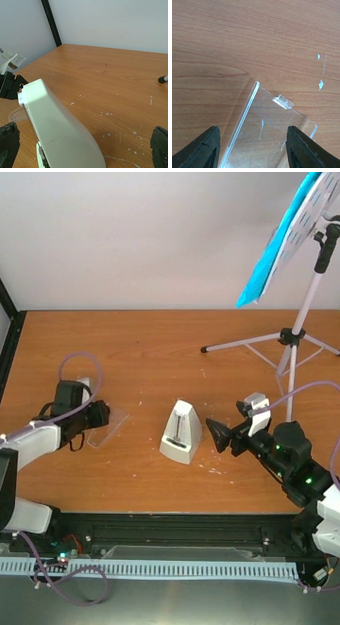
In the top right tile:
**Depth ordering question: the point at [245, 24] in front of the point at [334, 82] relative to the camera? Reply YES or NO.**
YES.

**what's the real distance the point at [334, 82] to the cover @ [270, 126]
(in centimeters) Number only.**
11.2

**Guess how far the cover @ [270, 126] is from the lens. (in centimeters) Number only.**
14.4

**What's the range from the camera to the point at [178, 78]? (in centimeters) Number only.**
12.1

